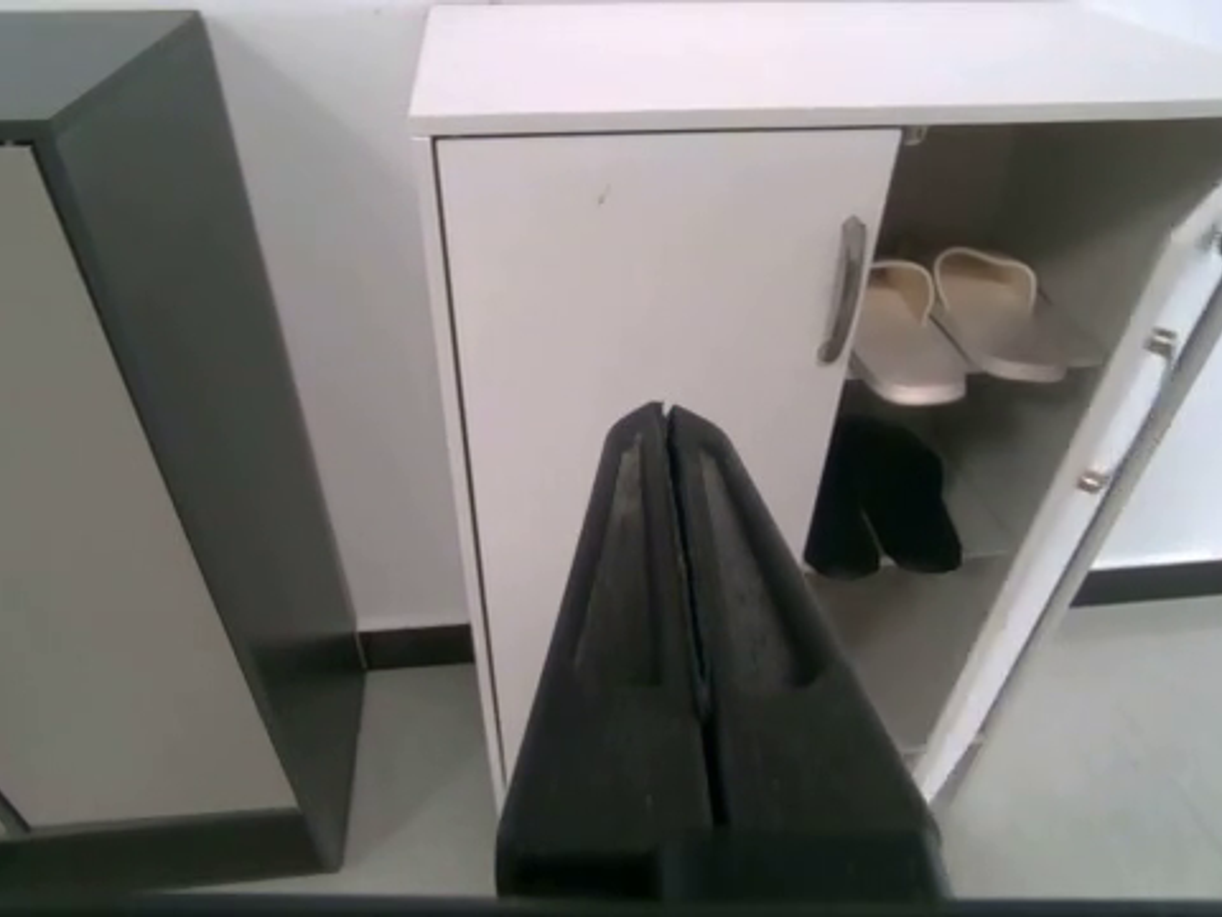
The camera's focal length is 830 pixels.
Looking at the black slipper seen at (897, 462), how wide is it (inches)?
I'd say 3.4 inches.
